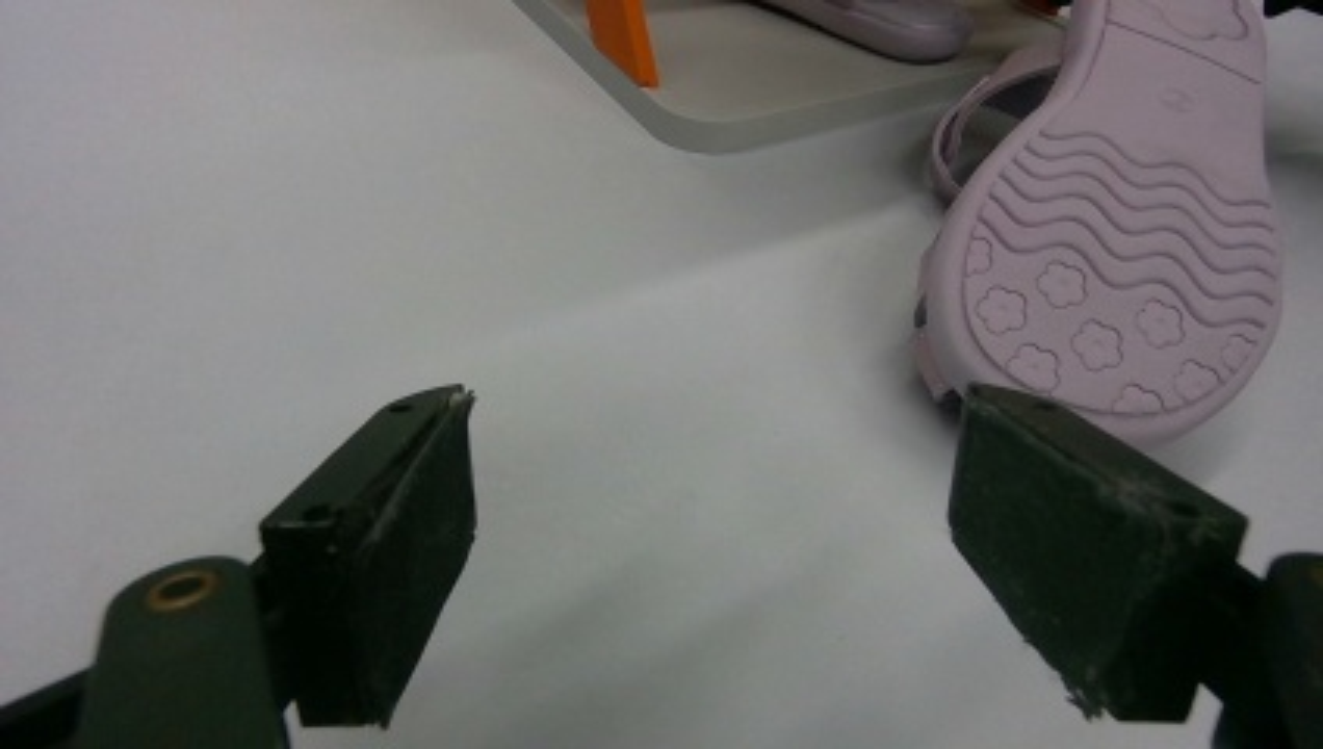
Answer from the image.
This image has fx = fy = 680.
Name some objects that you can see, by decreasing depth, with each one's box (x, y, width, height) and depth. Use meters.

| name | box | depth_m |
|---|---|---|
| gray tray | [515, 0, 546, 153] | 0.264 |
| pink sandal | [914, 0, 368, 443] | 0.145 |

